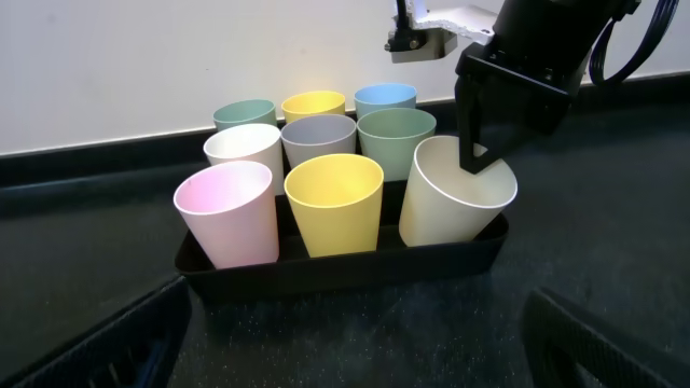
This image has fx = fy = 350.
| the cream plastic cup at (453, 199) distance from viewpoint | 236 mm |
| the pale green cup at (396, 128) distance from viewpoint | 369 mm |
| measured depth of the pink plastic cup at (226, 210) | 247 mm |
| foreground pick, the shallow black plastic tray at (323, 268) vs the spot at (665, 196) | the shallow black plastic tray at (323, 268) |
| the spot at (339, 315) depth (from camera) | 269 mm |
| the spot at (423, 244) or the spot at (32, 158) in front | the spot at (423, 244) |
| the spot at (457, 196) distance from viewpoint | 289 mm |
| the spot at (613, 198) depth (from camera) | 346 mm |
